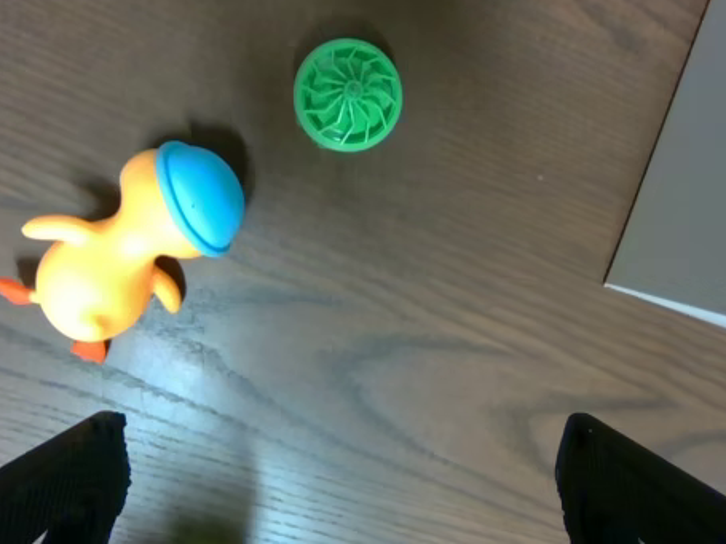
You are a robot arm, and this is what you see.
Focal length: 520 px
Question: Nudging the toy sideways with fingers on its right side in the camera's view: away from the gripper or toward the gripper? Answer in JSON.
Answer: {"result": "away from the gripper"}

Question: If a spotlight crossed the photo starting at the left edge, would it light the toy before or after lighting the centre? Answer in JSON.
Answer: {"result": "before"}

